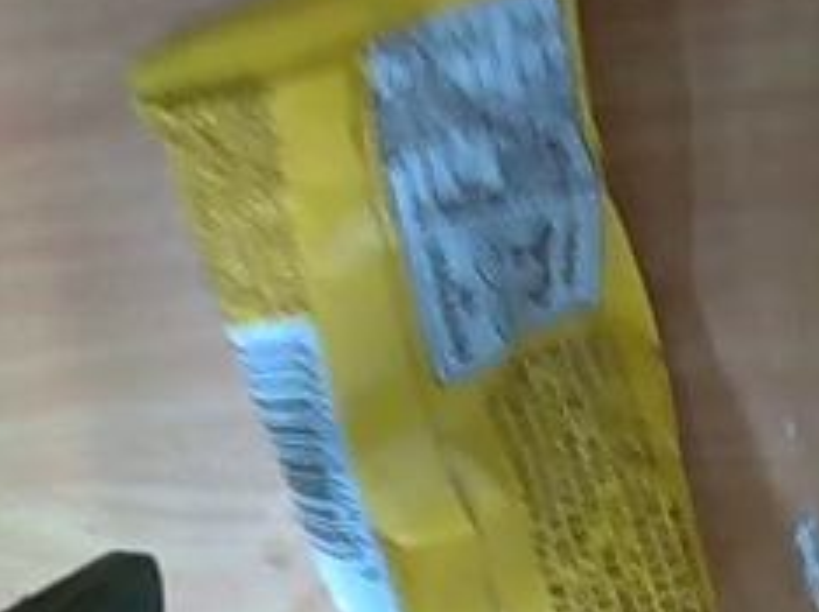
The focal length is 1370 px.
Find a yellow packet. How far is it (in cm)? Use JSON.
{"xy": [383, 127], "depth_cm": 15.5}
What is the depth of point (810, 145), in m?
0.170
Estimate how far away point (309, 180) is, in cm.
16.0
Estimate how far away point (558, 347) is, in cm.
15.9
